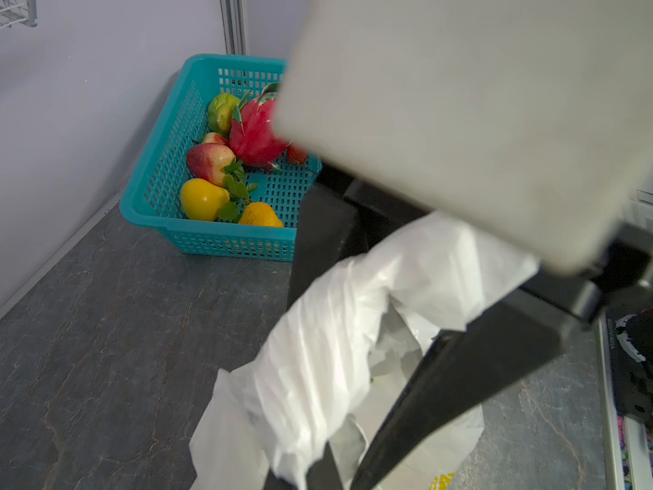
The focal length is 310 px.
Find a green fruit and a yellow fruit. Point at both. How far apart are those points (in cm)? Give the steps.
Green fruit: at (223, 104), depth ≈ 50.8 cm
Yellow fruit: at (201, 197), depth ≈ 42.6 cm
Gap across the image ≈ 16.2 cm
Depth gap = 50.8 - 42.6 = 8.2 cm
Total distance = √(gap across the image² + depth gap²) = √(16.2² + 8.2²) = 18.2 cm
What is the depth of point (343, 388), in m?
0.076
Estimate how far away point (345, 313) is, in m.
0.077
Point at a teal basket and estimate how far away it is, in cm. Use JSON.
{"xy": [210, 74], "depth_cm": 52.5}
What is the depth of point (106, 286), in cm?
41.1
